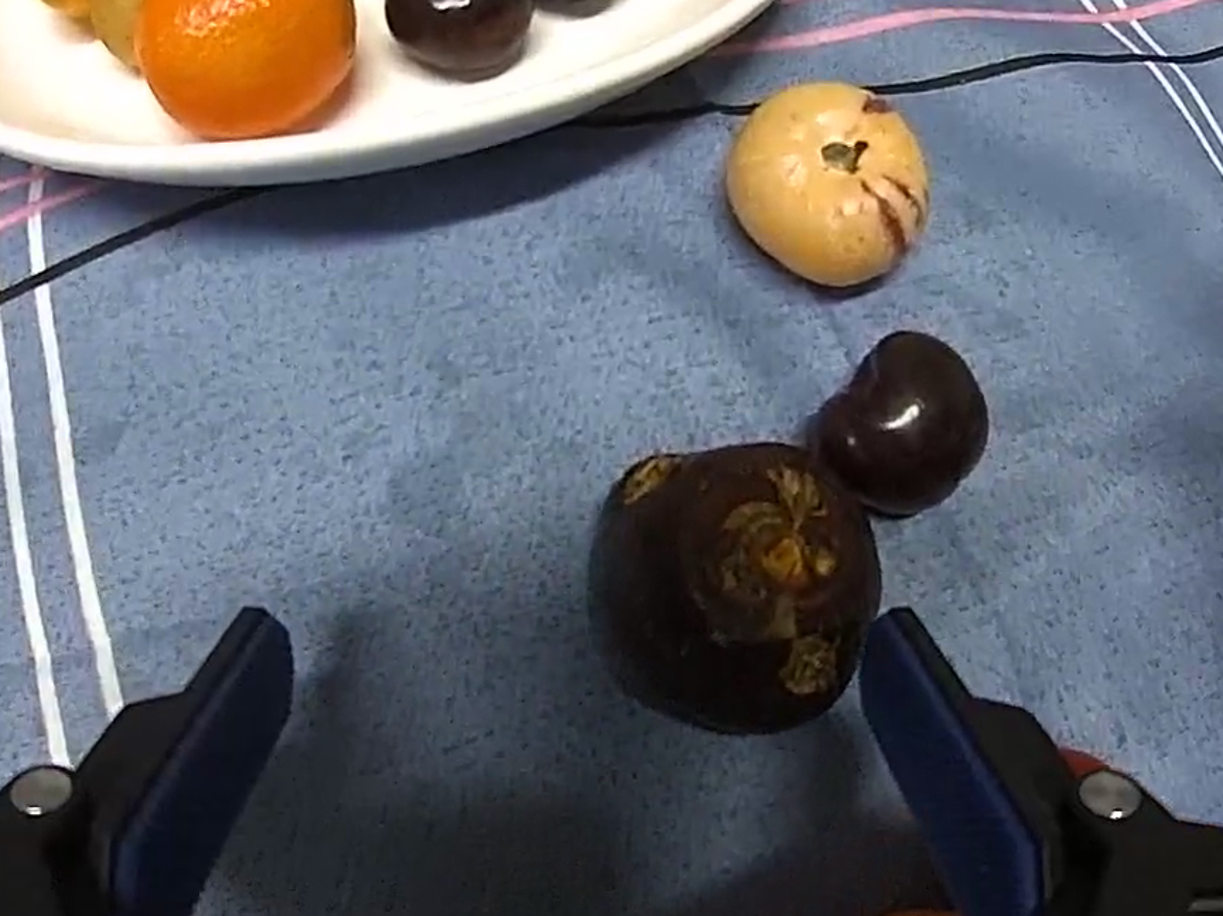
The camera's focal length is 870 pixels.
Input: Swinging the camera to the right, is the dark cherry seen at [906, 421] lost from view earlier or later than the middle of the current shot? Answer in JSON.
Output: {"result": "later"}
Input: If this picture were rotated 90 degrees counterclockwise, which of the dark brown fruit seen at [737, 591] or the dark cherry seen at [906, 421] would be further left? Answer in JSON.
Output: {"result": "the dark cherry"}
